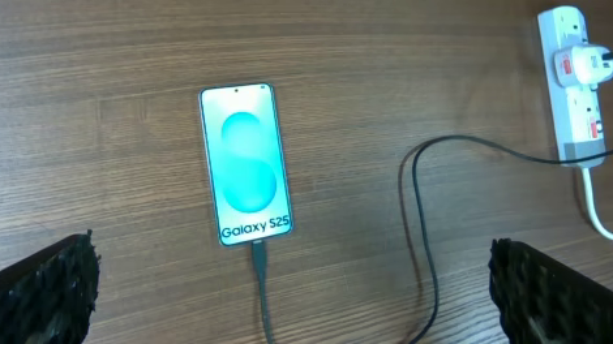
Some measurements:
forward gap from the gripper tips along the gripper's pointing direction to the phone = 26.7cm
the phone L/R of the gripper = left
